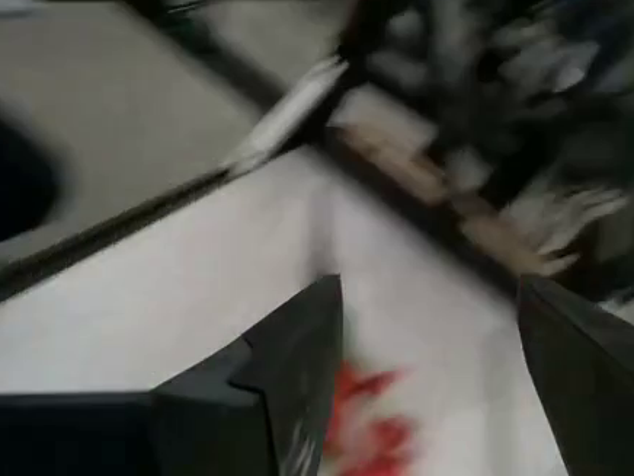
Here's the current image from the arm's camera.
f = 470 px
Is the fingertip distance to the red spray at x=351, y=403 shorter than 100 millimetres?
no
